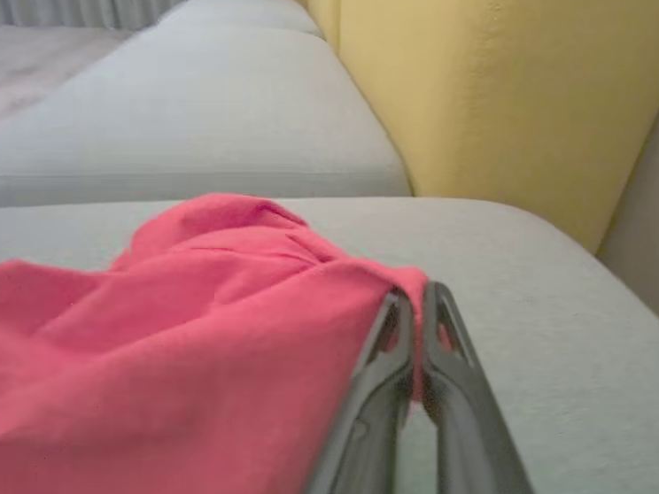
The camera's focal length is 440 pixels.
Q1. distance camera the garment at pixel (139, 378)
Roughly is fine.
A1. approximately 12 centimetres

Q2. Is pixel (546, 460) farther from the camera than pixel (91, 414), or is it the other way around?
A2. pixel (546, 460)

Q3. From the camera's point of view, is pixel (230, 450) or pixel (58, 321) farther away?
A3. pixel (58, 321)

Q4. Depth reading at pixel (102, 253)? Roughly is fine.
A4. approximately 34 centimetres

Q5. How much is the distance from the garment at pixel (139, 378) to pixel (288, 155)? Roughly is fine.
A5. approximately 51 centimetres

